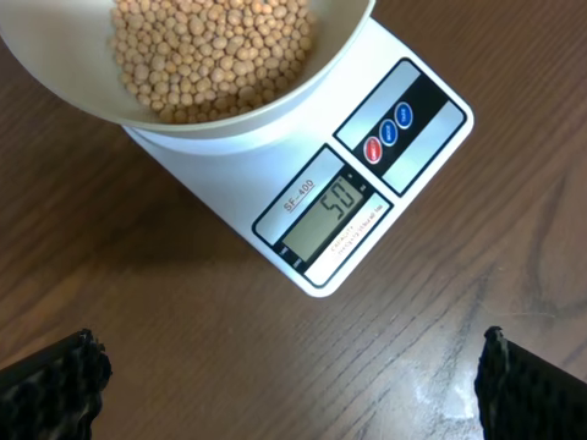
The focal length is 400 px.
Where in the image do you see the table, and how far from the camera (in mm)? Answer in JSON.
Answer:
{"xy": [37, 246], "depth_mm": 252}

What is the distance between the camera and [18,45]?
0.158m

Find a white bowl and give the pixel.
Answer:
(268,102)

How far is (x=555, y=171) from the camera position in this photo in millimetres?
257

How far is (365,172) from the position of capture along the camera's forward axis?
0.240 meters

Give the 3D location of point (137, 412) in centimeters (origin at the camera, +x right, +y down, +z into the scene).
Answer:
(-9.5, 11.8, 24.2)

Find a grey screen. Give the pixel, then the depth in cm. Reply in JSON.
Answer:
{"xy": [332, 203], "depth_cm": 23.8}

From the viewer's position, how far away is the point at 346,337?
0.246 metres

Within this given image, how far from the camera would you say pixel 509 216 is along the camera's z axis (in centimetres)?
25.4

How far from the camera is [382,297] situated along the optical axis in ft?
0.816

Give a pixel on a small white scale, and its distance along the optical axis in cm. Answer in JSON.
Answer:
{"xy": [225, 172], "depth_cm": 23.6}

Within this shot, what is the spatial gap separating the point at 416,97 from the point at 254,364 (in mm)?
193

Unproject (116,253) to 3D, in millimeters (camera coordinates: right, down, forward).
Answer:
(-112, 21, 252)

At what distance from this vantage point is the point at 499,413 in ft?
0.294

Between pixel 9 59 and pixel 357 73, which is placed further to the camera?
pixel 9 59

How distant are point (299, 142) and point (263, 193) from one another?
37 millimetres

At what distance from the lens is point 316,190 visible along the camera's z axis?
0.778 feet

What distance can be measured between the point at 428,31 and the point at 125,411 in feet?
1.030

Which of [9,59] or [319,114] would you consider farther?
[9,59]

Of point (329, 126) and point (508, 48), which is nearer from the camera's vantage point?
point (329, 126)

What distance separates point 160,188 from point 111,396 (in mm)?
132
